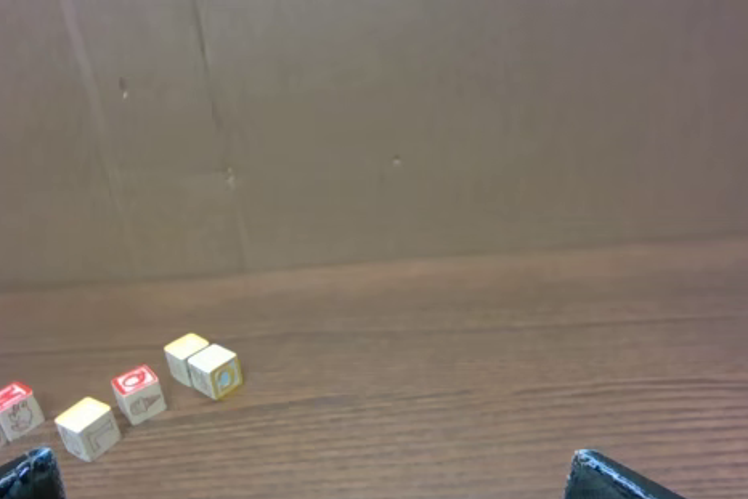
From the camera, how far is the block at (87, 427)? Give it in centimetres.

36.8 cm

Is the block at (87, 427)'s width bigger than 4.9 cm? (yes/no)

no

